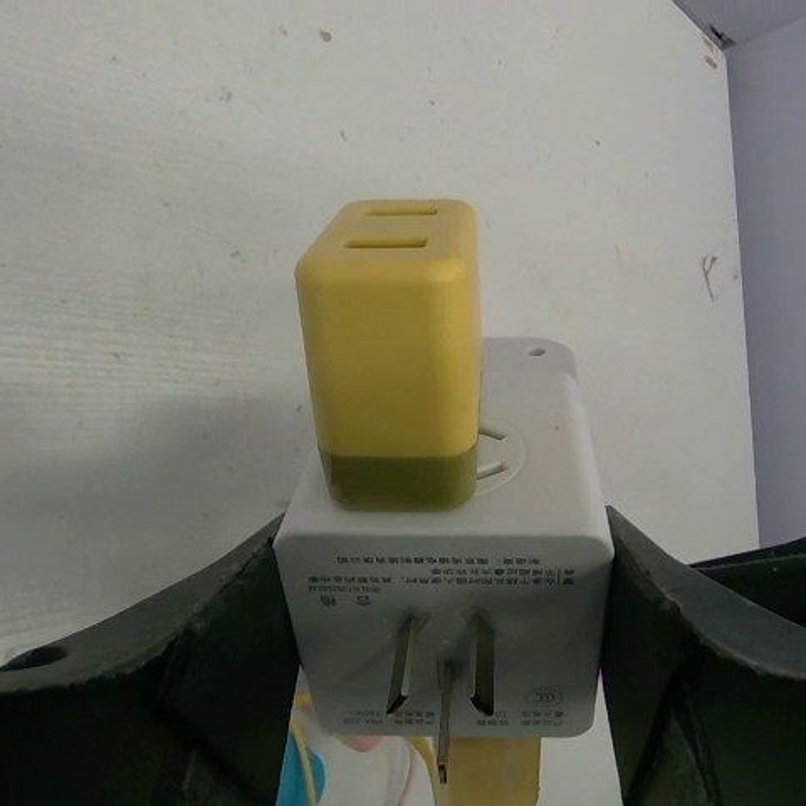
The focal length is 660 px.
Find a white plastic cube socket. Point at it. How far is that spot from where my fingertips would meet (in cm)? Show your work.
Where the fingertips would meet: pixel (454, 516), depth ≈ 14.8 cm
White plastic cube socket: pixel (519, 558), depth ≈ 11.1 cm
Forward = object depth - fingertip depth = 11.1 - 14.8 = -3.7 cm
Right of the fingertips ≈ 1.3 cm
Down from the fingertips ≈ 0.1 cm
Straight-line distance = sqrt(forward^2 + right^2 + down^2) = sqrt((-3.7)^2 + 1.3^2 + 0.1^2) = 3.9 cm
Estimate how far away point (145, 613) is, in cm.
9.0
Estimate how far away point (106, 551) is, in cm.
22.9
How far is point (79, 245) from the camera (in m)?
0.228
